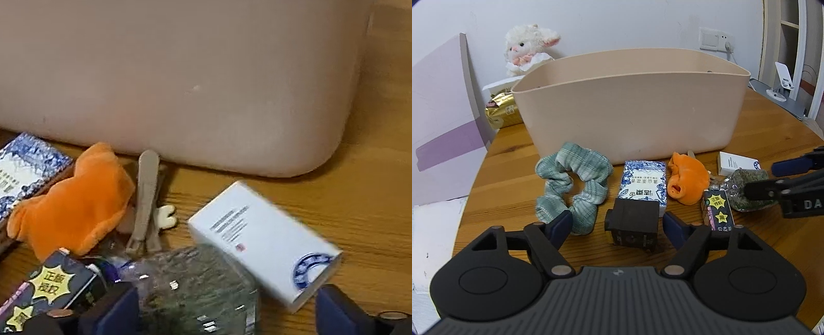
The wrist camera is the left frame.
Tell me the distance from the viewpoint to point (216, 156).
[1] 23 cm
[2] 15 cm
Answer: 1
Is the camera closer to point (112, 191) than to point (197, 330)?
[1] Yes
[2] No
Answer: 2
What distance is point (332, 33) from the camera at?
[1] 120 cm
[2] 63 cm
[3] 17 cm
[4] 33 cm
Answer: 3
